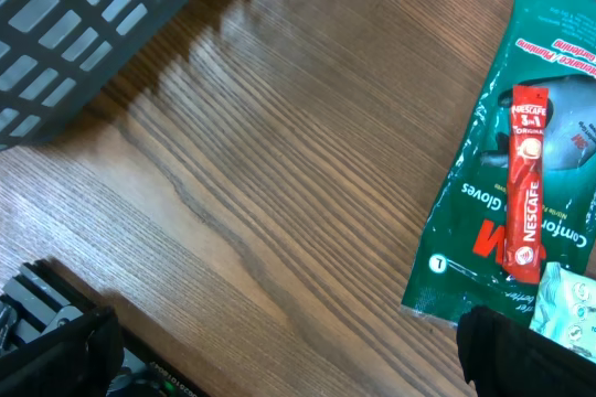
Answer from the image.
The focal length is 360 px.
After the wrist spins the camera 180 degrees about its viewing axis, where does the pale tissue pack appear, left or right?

left

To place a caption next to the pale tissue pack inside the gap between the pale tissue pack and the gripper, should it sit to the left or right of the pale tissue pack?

left

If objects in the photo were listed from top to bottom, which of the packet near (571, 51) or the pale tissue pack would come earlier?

the packet

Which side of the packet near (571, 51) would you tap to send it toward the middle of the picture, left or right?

right

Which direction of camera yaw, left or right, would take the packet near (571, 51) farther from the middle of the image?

left

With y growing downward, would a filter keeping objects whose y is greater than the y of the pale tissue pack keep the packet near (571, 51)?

no

